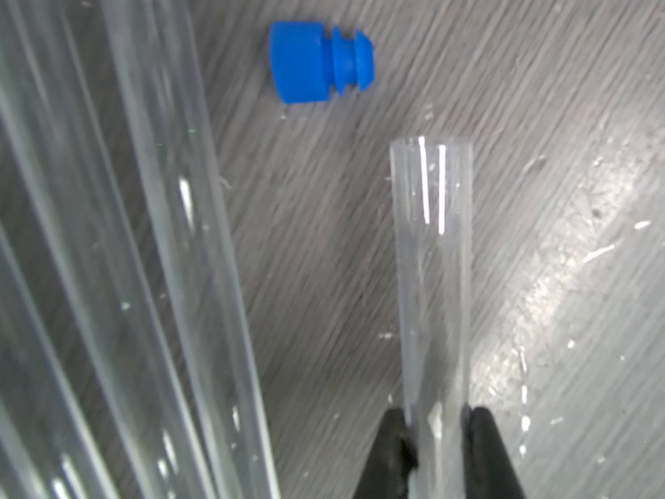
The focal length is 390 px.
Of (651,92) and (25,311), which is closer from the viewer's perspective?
(651,92)

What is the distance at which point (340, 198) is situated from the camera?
0.328ft

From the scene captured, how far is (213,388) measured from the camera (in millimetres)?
121

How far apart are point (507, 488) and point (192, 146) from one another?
0.312ft

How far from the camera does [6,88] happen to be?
108 millimetres

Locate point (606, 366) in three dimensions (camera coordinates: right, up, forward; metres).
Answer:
(0.078, -0.032, 0.099)

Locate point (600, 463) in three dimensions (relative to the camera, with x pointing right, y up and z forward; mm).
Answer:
(81, -61, 107)

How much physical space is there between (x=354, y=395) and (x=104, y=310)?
0.069 meters

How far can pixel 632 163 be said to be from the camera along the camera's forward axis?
0.275ft

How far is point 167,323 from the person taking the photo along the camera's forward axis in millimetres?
118

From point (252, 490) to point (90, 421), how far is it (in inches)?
1.89

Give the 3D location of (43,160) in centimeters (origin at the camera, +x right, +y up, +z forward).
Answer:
(-6.7, 2.1, 11.1)

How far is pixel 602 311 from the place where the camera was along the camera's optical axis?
95 mm

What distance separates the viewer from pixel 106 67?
0.102 meters

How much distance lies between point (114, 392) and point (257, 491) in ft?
0.156

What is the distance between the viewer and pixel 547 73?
8.2cm

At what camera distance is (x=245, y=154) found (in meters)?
0.102

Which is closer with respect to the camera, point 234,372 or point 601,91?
point 601,91

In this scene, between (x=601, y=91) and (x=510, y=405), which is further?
(x=510, y=405)

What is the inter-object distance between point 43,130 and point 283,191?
0.057 metres

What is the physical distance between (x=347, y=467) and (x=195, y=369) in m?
0.050
